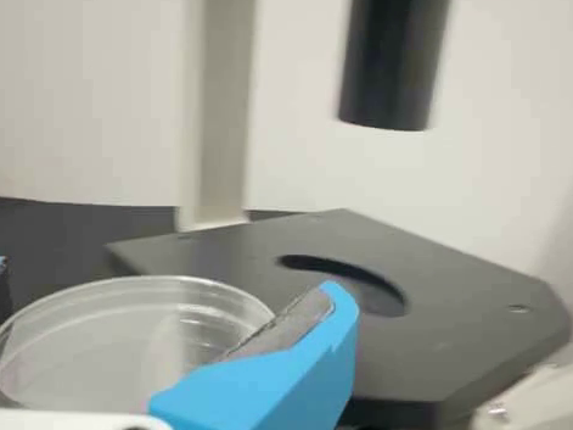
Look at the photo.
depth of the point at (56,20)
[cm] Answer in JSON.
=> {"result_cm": 85.0}
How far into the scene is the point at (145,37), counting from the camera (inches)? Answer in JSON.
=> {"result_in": 33.9}
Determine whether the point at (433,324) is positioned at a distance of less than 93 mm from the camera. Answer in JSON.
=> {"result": false}
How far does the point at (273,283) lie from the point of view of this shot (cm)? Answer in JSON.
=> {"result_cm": 24.9}
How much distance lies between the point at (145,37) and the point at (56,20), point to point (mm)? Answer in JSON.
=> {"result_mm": 129}
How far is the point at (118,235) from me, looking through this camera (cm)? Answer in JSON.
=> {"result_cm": 78.1}
